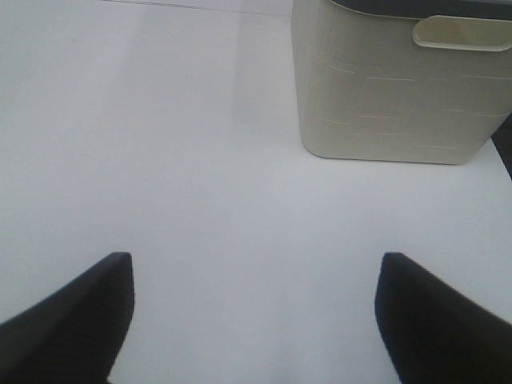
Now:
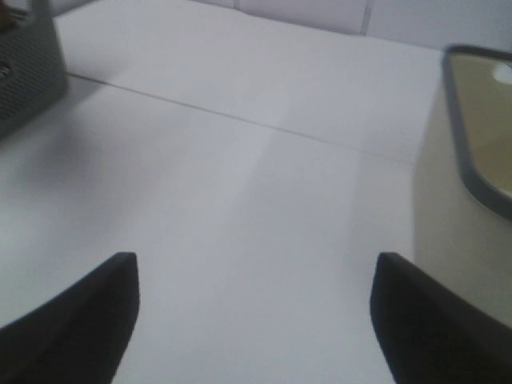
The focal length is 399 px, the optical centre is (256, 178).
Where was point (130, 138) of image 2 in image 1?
out of view
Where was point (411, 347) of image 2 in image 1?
on the gripper
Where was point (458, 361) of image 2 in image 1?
on the gripper
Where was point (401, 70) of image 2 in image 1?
out of view
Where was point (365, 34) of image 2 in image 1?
out of view
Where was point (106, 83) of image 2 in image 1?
out of view
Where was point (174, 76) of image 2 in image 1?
out of view
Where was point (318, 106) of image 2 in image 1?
out of view
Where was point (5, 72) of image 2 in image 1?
out of view
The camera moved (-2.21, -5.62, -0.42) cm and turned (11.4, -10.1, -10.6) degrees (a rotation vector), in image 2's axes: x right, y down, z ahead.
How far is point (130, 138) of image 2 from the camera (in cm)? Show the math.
In image 1: out of view, so can't triangulate
Estimated depth ≈ 44.1 cm
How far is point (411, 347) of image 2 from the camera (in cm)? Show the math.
In image 1: it moves with the camera, so can't triangulate
Estimated depth ≈ 9.7 cm
